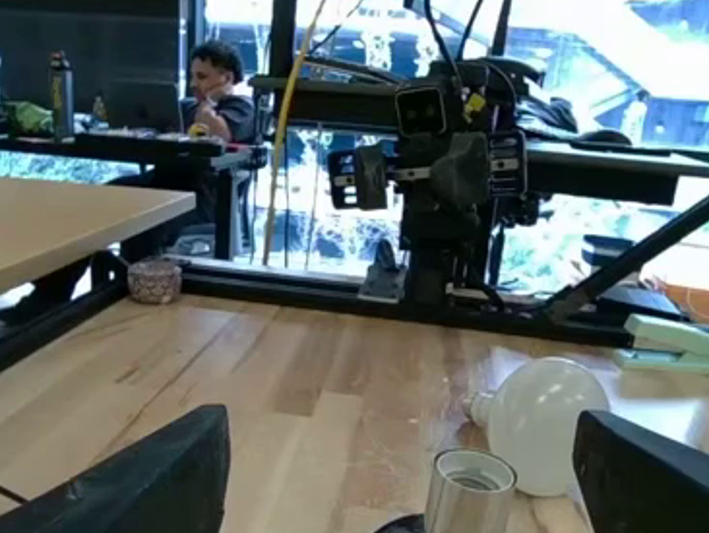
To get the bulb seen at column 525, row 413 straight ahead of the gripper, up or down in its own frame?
down
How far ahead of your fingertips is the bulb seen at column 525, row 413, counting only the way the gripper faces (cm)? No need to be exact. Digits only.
31
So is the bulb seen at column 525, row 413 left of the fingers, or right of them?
right
